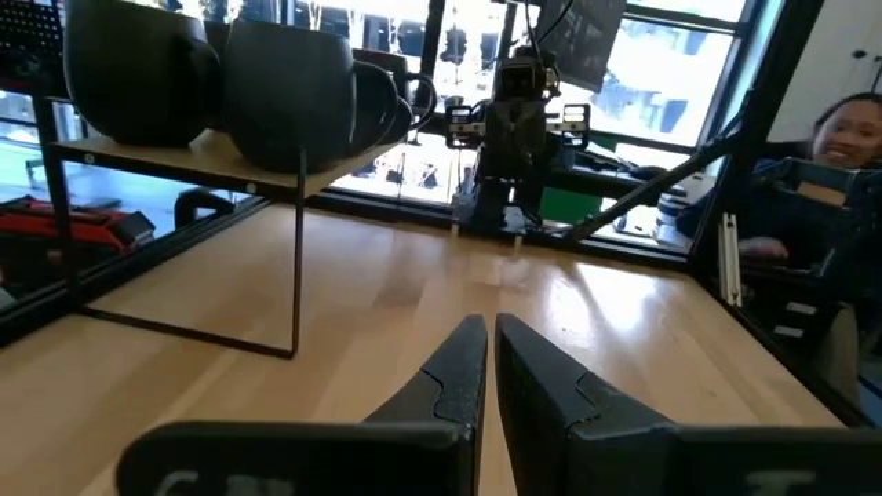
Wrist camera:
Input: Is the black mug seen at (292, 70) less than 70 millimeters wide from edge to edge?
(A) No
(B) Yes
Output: A
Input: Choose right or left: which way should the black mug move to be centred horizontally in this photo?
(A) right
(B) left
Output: A
